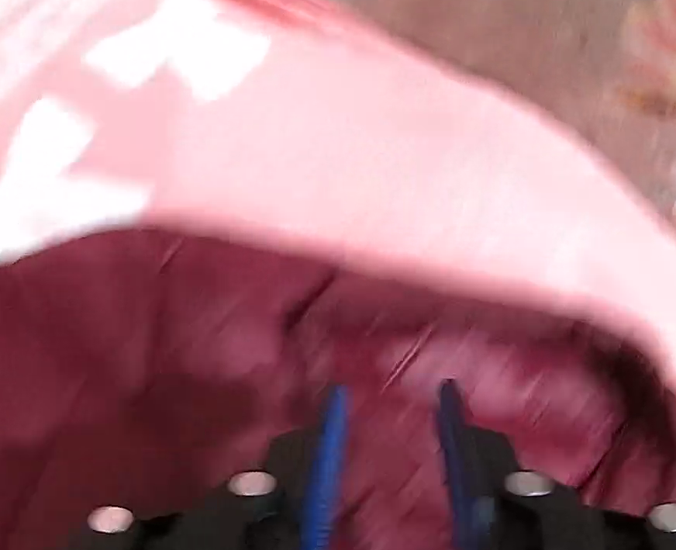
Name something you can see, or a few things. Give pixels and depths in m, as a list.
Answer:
- large pink garment [312, 136]: 0.289 m

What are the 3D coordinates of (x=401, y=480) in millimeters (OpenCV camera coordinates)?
(26, 89, 192)

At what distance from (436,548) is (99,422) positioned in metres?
0.148

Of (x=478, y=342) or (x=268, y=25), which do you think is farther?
(x=268, y=25)

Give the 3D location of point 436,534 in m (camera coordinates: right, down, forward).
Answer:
(0.041, 0.115, 0.185)

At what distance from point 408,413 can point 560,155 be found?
26.2 centimetres

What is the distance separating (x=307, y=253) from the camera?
0.737 feet

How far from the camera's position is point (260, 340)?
0.645 ft

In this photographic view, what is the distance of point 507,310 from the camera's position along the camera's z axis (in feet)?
0.783

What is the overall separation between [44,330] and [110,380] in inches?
1.31

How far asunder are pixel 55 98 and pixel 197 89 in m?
0.091

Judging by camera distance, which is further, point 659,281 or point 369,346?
point 659,281

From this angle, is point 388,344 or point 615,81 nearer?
point 388,344

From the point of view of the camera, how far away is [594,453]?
0.232 m

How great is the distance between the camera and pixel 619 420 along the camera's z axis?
245mm

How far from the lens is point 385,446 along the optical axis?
0.196 meters

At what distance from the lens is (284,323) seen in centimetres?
20.4

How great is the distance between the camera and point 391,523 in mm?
182
